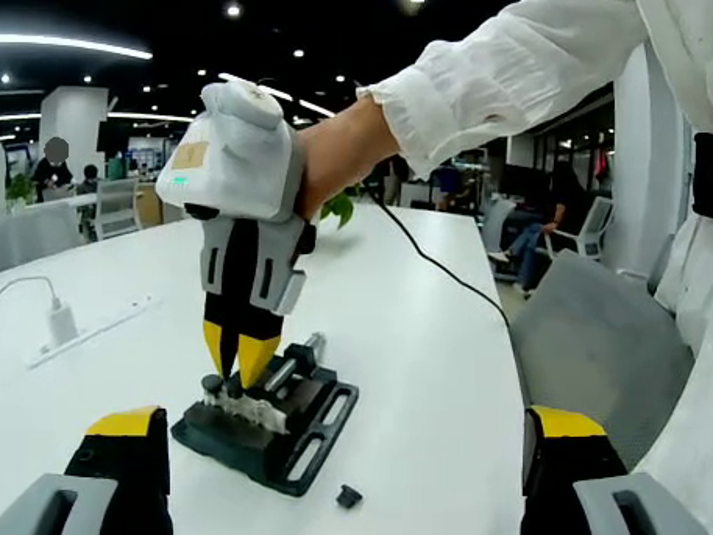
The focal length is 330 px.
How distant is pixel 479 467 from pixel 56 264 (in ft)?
3.470

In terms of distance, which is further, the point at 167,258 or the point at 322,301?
the point at 167,258

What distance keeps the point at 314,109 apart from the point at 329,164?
6009 mm

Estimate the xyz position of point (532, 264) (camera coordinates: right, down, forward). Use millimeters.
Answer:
(1405, -30, 2357)

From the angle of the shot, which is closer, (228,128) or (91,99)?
(228,128)

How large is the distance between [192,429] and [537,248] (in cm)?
254.8

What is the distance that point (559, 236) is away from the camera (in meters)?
2.130

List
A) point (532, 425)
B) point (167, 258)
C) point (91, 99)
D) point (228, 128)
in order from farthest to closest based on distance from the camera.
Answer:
point (91, 99)
point (167, 258)
point (228, 128)
point (532, 425)

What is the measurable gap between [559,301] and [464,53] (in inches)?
14.28

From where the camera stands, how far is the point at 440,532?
0.175 meters

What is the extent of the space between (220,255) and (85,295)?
20.63 inches

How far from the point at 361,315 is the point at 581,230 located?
90.37 inches

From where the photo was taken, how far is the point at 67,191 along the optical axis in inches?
102.82

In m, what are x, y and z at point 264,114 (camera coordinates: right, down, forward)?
(-0.043, -0.074, 0.142)

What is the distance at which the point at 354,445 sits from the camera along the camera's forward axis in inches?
10.42

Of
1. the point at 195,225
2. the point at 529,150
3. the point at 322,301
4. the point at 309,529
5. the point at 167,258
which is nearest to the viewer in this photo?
the point at 309,529

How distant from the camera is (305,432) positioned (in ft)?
0.854

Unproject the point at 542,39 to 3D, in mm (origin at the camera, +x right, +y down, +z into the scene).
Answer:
(139, -166, 169)

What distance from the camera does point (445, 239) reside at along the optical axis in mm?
1146

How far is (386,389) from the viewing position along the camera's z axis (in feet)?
1.152

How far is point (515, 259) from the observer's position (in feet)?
8.414

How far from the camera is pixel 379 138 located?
21.9 centimetres
